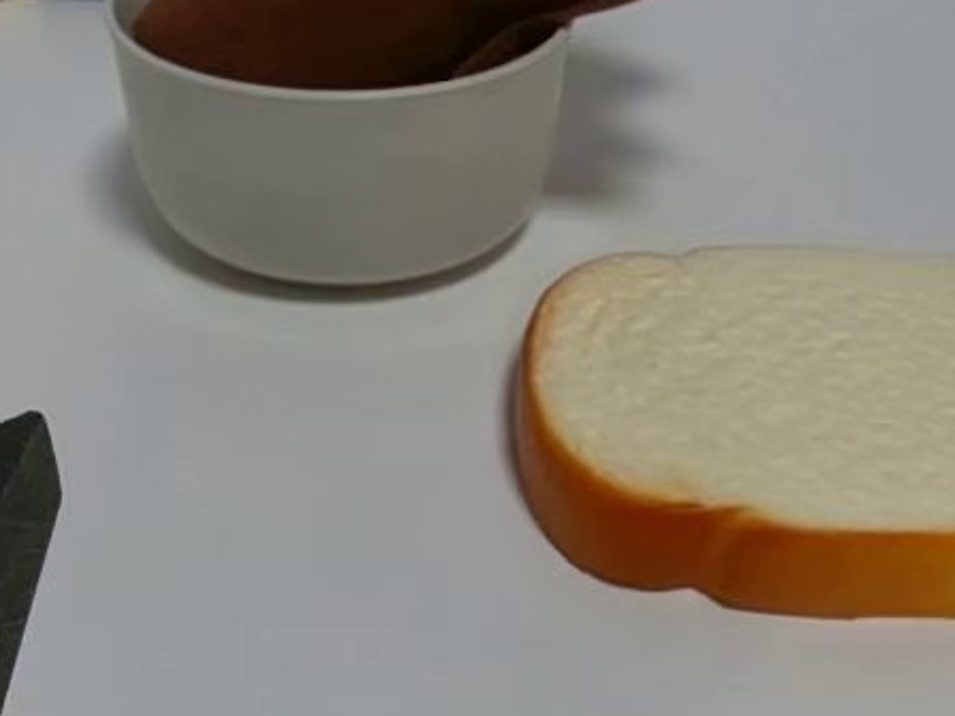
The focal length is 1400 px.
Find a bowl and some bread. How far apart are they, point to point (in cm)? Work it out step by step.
Bowl: pixel (338, 176), depth ≈ 31.1 cm
Bread: pixel (825, 426), depth ≈ 27.4 cm
Offset in the image plane ≈ 11.5 cm
Depth offset = 31.1 - 27.4 = 3.7 cm
Total distance = √(offset in the image plane² + depth offset²) = √(11.5² + 3.7²) = 12.1 cm
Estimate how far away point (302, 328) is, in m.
0.336
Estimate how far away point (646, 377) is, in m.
0.287
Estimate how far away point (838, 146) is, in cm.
41.5
